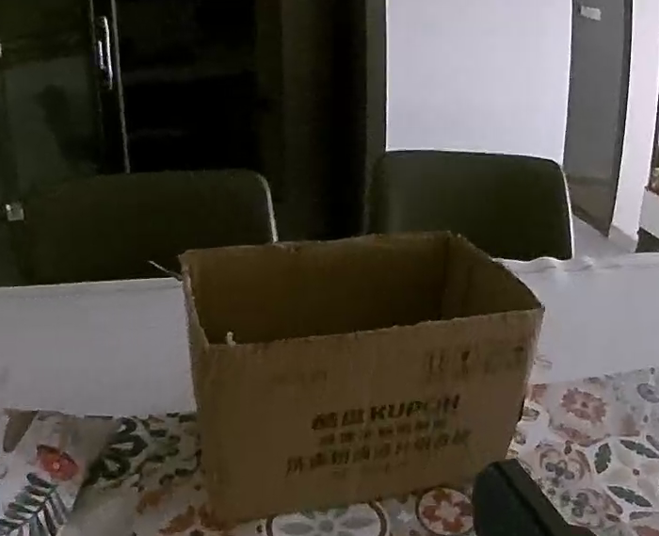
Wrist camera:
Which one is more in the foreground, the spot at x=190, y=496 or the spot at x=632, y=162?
the spot at x=190, y=496

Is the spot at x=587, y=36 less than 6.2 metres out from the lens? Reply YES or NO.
YES

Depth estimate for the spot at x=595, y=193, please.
approx. 3.27 metres

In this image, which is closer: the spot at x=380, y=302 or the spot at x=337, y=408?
the spot at x=337, y=408

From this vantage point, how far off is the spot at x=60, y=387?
approx. 0.51 metres

